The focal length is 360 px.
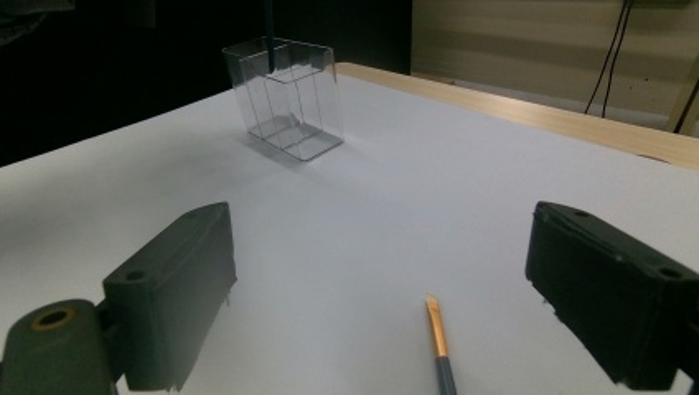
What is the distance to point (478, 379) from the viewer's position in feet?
0.584

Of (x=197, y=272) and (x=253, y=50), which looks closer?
(x=197, y=272)

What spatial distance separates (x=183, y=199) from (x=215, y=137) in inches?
5.08

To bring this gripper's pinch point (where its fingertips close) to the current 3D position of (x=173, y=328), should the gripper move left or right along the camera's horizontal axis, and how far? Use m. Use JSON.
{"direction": "left", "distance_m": 0.041}

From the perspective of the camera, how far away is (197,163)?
0.396 m

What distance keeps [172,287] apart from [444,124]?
0.378 m

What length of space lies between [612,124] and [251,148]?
0.408 meters

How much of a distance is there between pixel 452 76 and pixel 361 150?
4.427ft

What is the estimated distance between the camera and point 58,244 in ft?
1.016

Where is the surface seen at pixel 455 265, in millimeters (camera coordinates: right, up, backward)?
(71, -46, -238)

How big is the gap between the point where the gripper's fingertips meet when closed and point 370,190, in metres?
0.207

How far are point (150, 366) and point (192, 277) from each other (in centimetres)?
1.7

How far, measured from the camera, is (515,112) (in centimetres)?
44.9

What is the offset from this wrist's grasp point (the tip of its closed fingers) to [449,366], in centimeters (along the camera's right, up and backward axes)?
(4.1, -7.9, -6.7)

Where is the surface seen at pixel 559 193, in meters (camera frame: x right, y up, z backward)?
(0.168, 0.003, -0.284)

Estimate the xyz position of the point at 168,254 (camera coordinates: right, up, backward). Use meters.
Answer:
(-0.035, -0.011, -0.068)

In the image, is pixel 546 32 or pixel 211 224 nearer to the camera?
pixel 211 224

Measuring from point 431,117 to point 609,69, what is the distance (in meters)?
1.146

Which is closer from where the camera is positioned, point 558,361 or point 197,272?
point 197,272

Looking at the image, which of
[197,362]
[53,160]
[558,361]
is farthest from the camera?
[53,160]

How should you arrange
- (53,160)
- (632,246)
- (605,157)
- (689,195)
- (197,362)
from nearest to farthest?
(632,246)
(197,362)
(689,195)
(605,157)
(53,160)

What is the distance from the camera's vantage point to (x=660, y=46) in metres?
1.090

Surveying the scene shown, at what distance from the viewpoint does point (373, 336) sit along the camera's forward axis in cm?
20.4

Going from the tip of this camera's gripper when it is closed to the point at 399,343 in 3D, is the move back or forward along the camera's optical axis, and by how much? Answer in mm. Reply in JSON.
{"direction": "forward", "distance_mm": 86}

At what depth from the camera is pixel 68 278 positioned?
273 mm

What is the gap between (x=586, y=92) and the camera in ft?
4.171

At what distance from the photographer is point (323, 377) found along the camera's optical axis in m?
0.188
